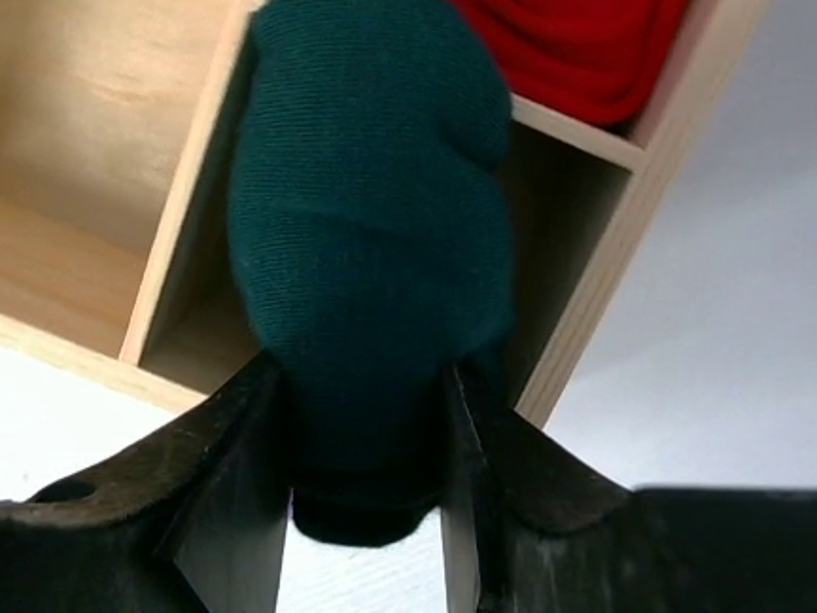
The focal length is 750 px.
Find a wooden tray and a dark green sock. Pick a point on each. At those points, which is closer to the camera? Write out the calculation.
Wooden tray: pixel (6, 108), depth ≈ 18.3 cm
Dark green sock: pixel (367, 214), depth ≈ 11.7 cm
Compare the depths: 11.7 < 18.3
Closer: dark green sock
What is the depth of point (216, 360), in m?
0.159
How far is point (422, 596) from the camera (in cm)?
22.0
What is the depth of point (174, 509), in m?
0.074
